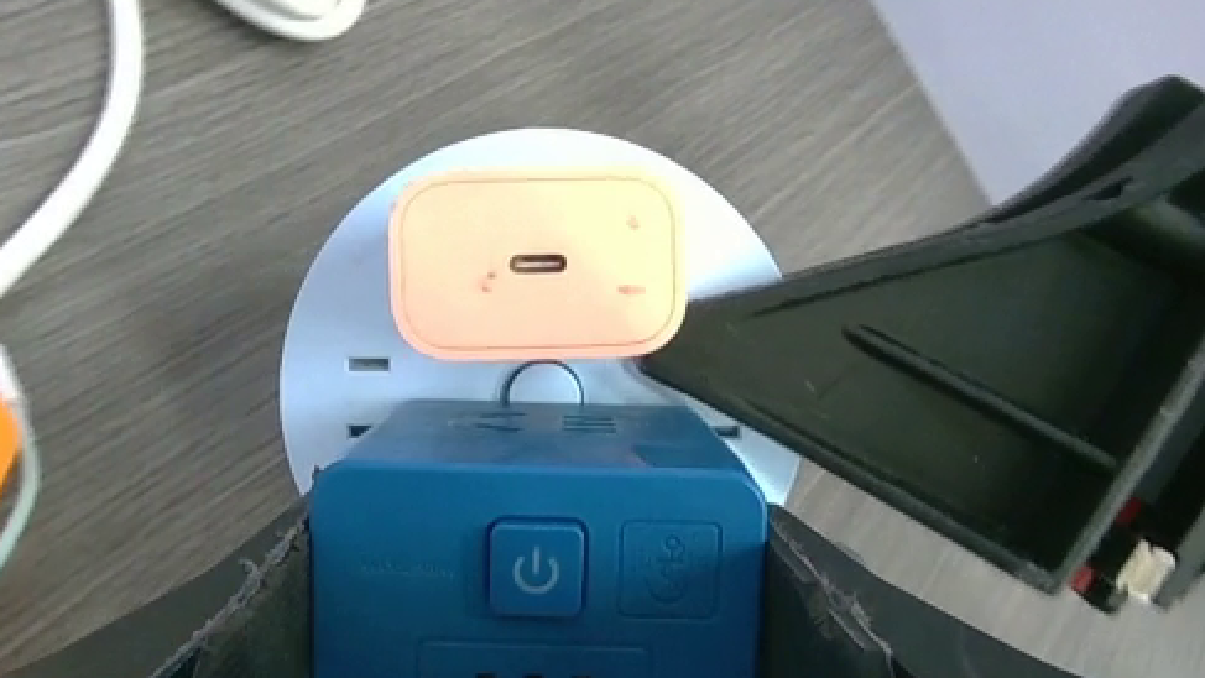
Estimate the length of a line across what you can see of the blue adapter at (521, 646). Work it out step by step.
Physical span ≈ 5.7 cm
Edges: (312, 642), (753, 651)
Apparent span = √((753 - 312)² + (651 - 642)²) = 441 px
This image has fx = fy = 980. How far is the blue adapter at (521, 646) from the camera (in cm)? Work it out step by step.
Distance from the camera = focal length × physical span / apparent span = 980 × 5.7 / 441 = 12.7 cm
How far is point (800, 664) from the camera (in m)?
0.11
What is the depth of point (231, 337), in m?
0.25
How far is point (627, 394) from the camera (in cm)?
18.4
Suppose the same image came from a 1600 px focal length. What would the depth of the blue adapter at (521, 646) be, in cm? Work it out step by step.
Distance from the camera = focal length × physical span / apparent span = 1600 × 5.7 / 441 = 20.7 cm
